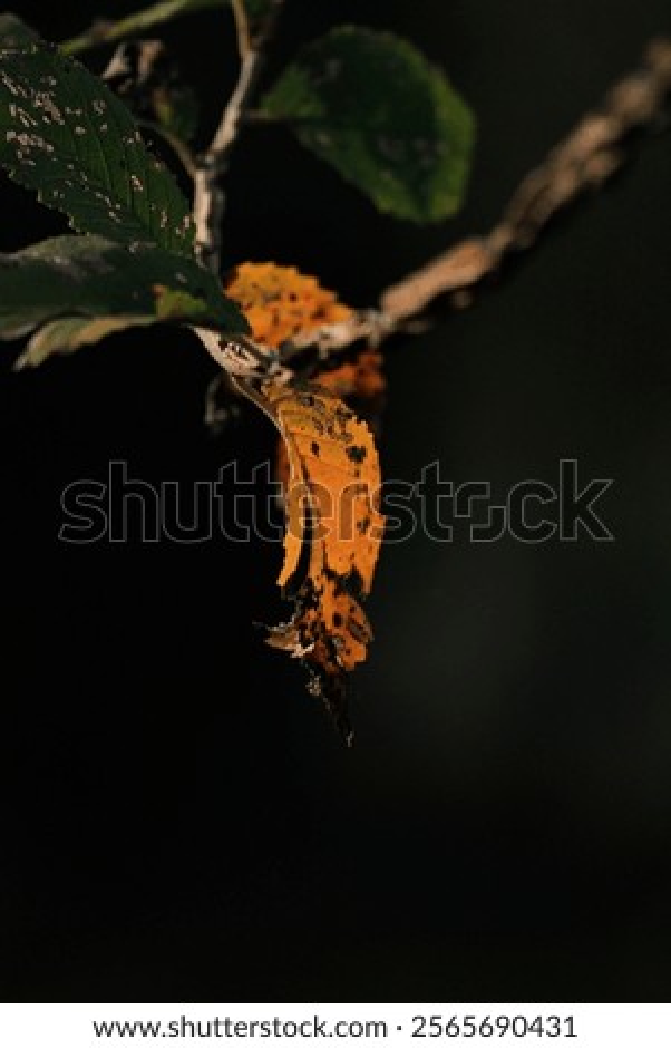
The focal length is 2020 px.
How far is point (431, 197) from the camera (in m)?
0.401
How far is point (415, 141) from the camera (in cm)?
39.8
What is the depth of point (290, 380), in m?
0.308
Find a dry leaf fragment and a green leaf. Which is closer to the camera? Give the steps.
Dry leaf fragment: pixel (326, 536), depth ≈ 31.9 cm
Green leaf: pixel (380, 121), depth ≈ 39.3 cm
Depths: 31.9 < 39.3
Closer: dry leaf fragment
